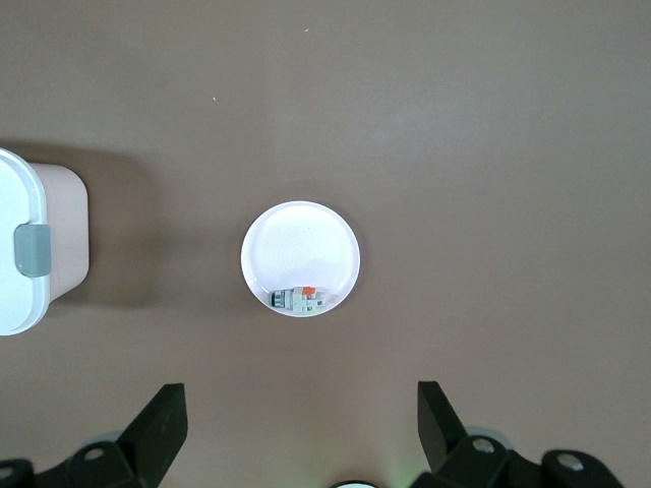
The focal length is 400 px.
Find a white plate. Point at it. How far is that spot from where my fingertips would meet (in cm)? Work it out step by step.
Where the fingertips would meet: at (302, 388), depth ≈ 16.4 cm
White plate: at (299, 244), depth ≈ 61.5 cm
Ahead = object depth - fingertip depth = 61.5 - 16.4 = 45.1 cm
Right of the fingertips ≈ -3.3 cm
Down from the fingertips ≈ -6.1 cm
Straight-line distance = sqrt(ahead^2 + right^2 + down^2) = sqrt(45.1^2 + (-3.3)^2 + (-6.1)^2) = 45.6 cm
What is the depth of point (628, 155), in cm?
58.4
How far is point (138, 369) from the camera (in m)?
0.673
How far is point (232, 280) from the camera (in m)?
0.638
